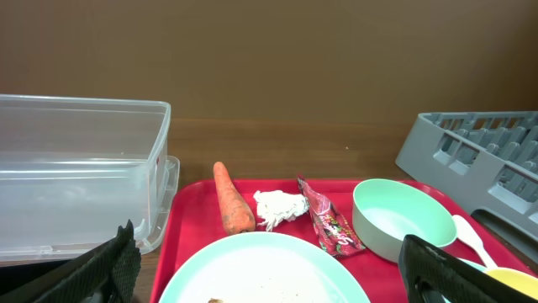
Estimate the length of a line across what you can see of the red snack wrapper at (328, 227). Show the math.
Physical size ~ 11.7 cm
Edge pixels: (298, 183), (348, 255)
Apparent size = sqrt((348 - 298)**2 + (255 - 183)**2) = 88 px
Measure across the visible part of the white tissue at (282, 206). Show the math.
Physical size ~ 6.5 cm
Edge pixels: (257, 212), (306, 202)
Apparent size = sqrt((306 - 257)**2 + (212 - 202)**2) = 50 px
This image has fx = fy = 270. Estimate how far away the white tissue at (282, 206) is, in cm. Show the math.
Depth = focal length * physical size / apparent size = 270 * 6.5 / 50 = 35.1 cm
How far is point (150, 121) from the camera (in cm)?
39.5
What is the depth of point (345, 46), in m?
0.599
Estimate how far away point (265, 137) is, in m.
0.563
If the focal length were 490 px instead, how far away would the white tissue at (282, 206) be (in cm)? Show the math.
Depth = focal length * physical size / apparent size = 490 * 6.5 / 50 = 63.7 cm
